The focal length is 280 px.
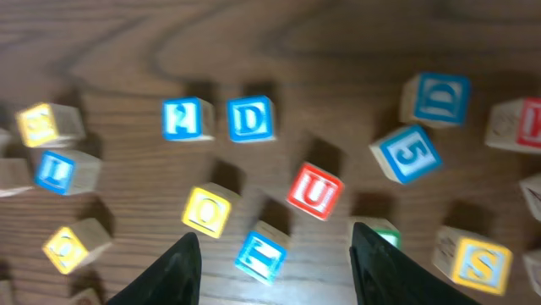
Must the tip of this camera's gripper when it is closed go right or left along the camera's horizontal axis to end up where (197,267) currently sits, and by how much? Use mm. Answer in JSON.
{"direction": "left", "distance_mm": 24}

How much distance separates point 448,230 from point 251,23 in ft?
0.721

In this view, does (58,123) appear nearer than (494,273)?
No

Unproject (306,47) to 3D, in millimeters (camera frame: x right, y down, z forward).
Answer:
(31, -84, 221)

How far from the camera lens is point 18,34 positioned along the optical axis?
26.4 centimetres

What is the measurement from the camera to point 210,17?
0.766 feet

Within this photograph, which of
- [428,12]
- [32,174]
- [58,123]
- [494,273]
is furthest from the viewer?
[32,174]

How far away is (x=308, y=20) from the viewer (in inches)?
8.67

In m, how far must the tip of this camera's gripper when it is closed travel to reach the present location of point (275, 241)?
0.104

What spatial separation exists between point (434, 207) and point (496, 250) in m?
0.044

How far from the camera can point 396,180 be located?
0.188m

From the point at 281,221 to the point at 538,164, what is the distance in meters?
0.190

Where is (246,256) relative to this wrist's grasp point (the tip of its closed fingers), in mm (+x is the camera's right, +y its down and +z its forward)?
(-15, 40, 102)

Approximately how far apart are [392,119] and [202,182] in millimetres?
162

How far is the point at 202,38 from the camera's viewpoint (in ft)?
0.769

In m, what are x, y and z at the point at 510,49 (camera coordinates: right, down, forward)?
(0.177, -0.074, 0.197)

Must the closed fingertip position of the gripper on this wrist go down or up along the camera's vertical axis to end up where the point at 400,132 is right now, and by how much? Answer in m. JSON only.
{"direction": "up", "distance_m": 0.047}

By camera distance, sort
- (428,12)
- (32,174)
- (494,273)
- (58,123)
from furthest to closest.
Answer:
(32,174) → (58,123) → (428,12) → (494,273)

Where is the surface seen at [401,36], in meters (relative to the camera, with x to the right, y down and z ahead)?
(0.103, -0.088, 0.209)

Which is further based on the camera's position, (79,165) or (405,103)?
(79,165)

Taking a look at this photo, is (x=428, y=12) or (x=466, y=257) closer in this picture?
(x=466, y=257)

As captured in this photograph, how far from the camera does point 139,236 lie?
0.800ft

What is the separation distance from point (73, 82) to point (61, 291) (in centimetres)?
19.6

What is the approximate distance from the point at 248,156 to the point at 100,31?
0.181 metres

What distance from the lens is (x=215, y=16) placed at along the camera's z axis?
0.233 metres

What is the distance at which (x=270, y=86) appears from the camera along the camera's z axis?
8.87 inches

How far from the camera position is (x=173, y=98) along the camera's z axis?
23.8 cm
